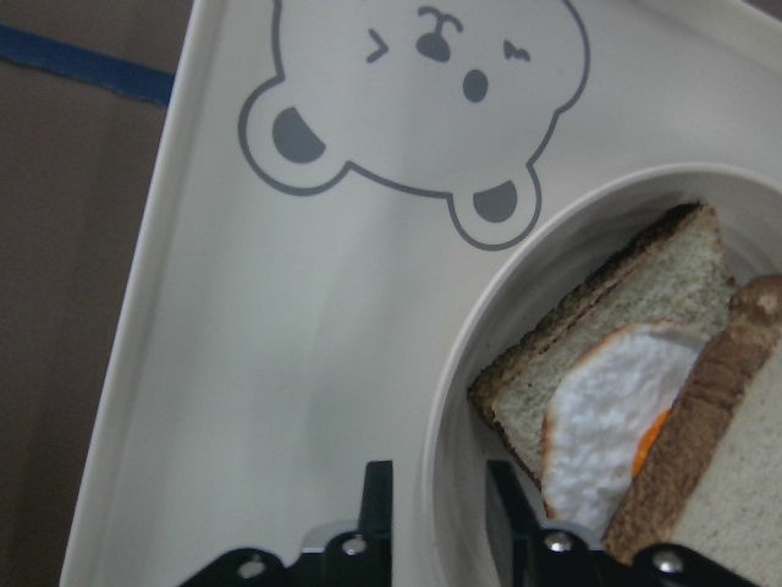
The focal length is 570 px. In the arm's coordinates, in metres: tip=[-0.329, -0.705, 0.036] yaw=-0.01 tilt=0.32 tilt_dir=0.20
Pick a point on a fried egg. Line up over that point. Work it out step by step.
Fried egg: pixel (609, 404)
Going straight down, the gripper lands at: (398, 458)
Gap right in the image ≈ 0.060 m
Gap up in the image ≈ 0.021 m
Image right, in the arm's axes = (cos(yaw), sin(yaw)) = (cos(-0.01), sin(-0.01)) = (1.000, -0.010)
Image up, in the arm's axes = (-sin(yaw), cos(yaw)) = (0.010, 1.000)
Move = gap right × image right + gap up × image up = 0.060 × (1.000, -0.010) + 0.021 × (0.010, 1.000) = (0.060, 0.020) m
Goal = tip + move = (-0.329, -0.705) + (0.060, 0.020) = (-0.269, -0.685) m
Length of the move = √(0.060² + 0.020²) = 0.063 m
Already lined up (within 0.02 m)? 0.063 ≥ 0.02, so no
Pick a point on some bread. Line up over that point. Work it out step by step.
Bread: pixel (668, 275)
Going straight down, the gripper lands at: (398, 458)
Gap right in the image ≈ 0.086 m
Gap up in the image ≈ 0.062 m
Image right, in the arm's axes = (cos(yaw), sin(yaw)) = (cos(-0.01), sin(-0.01)) = (1.000, -0.010)
Image up, in the arm's axes = (-sin(yaw), cos(yaw)) = (0.010, 1.000)
Move = gap right × image right + gap up × image up = 0.086 × (1.000, -0.010) + 0.062 × (0.010, 1.000) = (0.087, 0.061) m
Goal = tip + move = (-0.329, -0.705) + (0.087, 0.061) = (-0.242, -0.644) m
Length of the move = √(0.087² + 0.061²) = 0.106 m
Already lined up (within 0.02 m)? 0.106 ≥ 0.02, so no
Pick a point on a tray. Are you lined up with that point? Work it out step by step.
Tray: pixel (330, 229)
Going straight down, the gripper lands at: (398, 458)
Gap right in the image ≈ -0.023 m
Gap up in the image ≈ 0.079 m
Image right, in the arm's axes = (cos(yaw), sin(yaw)) = (cos(-0.01), sin(-0.01)) = (1.000, -0.010)
Image up, in the arm's axes = (-sin(yaw), cos(yaw)) = (0.010, 1.000)
Move = gap right × image right + gap up × image up = -0.023 × (1.000, -0.010) + 0.079 × (0.010, 1.000) = (-0.022, 0.079) m
Goal = tip + move = (-0.329, -0.705) + (-0.022, 0.079) = (-0.351, -0.626) m
Length of the move = √((-0.022)² + 0.079²) = 0.082 m
Lined up (within 0.02 m)? 0.082 ≥ 0.02, so no
